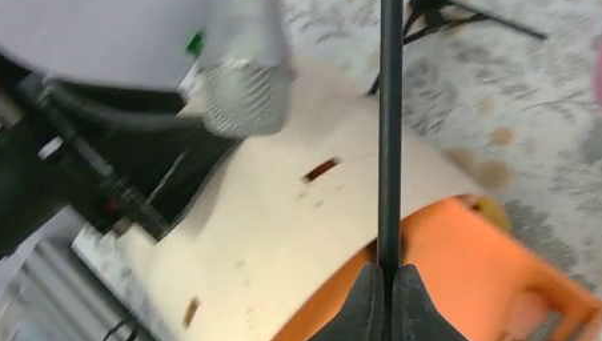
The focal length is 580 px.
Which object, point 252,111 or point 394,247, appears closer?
point 394,247

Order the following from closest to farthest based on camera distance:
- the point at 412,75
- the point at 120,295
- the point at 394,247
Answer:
the point at 394,247
the point at 412,75
the point at 120,295

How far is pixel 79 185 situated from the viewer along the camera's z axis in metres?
0.305

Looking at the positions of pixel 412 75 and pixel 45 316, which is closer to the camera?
pixel 412 75

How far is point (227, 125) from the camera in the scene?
0.293 metres

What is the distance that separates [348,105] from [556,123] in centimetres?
24.2

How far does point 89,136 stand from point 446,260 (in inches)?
8.08

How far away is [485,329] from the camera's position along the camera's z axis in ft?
1.051

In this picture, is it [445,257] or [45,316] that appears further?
[45,316]

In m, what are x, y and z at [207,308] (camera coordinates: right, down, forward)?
(-0.052, 0.079, 0.337)

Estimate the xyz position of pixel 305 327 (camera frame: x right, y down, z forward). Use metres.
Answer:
(0.004, 0.096, 0.352)

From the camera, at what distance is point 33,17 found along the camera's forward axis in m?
0.672

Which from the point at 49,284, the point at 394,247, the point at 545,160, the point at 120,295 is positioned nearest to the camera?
the point at 394,247

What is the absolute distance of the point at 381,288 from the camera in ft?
0.382

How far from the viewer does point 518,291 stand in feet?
1.035

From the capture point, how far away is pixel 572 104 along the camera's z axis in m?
0.506

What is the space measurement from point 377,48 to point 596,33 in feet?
0.747

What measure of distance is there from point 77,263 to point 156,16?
0.324m

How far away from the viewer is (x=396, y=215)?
140 millimetres

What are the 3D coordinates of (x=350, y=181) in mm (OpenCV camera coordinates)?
(29, 7, 326)

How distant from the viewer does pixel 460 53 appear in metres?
0.582

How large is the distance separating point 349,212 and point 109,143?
4.89 inches

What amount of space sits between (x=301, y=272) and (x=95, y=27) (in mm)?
524
